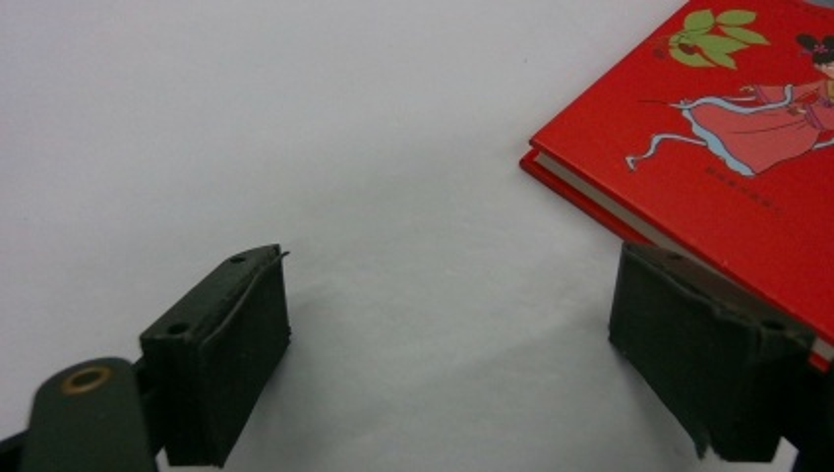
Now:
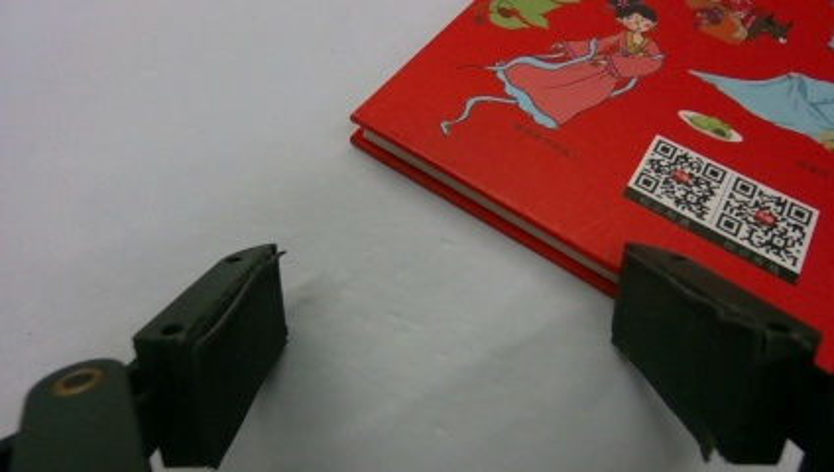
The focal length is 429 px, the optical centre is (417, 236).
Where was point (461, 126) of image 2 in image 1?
[647, 163]
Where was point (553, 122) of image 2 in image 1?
[749, 170]
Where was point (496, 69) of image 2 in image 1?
[681, 108]
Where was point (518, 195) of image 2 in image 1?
[715, 244]
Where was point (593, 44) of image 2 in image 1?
[788, 90]
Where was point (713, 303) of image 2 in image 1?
on the gripper
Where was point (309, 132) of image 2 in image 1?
[475, 150]
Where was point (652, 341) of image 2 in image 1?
on the gripper
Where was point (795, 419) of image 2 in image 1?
on the gripper
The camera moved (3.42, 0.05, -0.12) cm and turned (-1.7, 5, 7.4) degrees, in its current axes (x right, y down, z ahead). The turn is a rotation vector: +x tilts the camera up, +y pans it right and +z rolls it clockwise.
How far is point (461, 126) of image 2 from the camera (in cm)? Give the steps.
In image 1: (647, 163)
Lens distortion: small
With the camera's turn undone = (647, 163) rotated by (1.7, -5, -7.4) degrees = (591, 127)
Parallax in x = 591 - 461 = 130 px
Pixels from centre = 591 - 417 = 174 px
Depth = (focal length * move right - pixels from centre * move ahead) / parallax = (429 * 3.42 - 174 * (-0.12)) / 130 = (1467.18 - (-20.88)) / 130 = 1488.06 / 130 = 11.4 cm
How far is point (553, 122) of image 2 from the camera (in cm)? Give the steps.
In image 1: (749, 170)
Lens distortion: small
With the camera's turn undone = (749, 170) rotated by (1.7, -5, -7.4) degrees = (684, 124)
Parallax in x = 684 - 553 = 131 px
Pixels from centre = 684 - 417 = 267 px
Depth = (focal length * move right - pixels from centre * move ahead) / parallax = (429 * 3.42 - 267 * (-0.12)) / 131 = (1467.18 - (-32.04)) / 131 = 1499.22 / 131 = 11.4 cm
